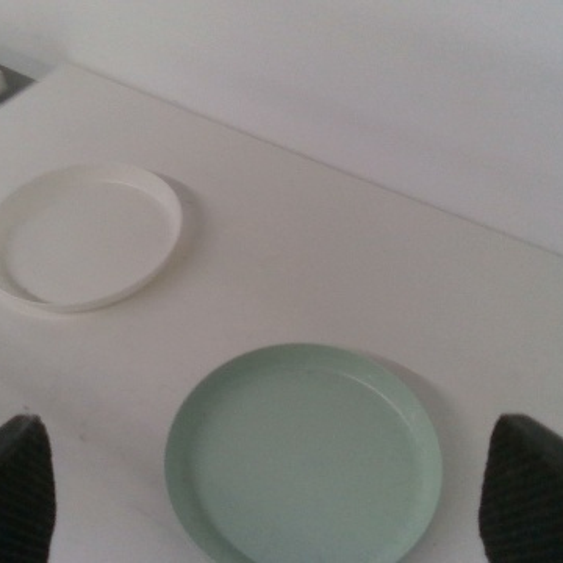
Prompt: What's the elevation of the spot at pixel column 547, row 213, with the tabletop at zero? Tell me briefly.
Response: It's 40 mm up.

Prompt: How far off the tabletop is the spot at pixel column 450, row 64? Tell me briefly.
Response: Its height is 145 mm.

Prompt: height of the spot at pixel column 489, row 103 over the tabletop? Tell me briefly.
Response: It's 123 mm up.

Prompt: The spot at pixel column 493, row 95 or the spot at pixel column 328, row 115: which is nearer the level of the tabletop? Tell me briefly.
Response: The spot at pixel column 328, row 115 is lower.

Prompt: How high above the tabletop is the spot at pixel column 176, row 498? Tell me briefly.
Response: Its height is 15 mm.

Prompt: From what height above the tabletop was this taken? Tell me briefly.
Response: It's 463 mm up.

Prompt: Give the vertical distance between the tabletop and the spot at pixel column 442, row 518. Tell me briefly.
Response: It's 0 mm up.

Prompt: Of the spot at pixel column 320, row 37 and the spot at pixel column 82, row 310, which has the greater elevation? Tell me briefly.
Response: It's the spot at pixel column 320, row 37.

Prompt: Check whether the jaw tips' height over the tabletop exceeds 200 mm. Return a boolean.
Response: true

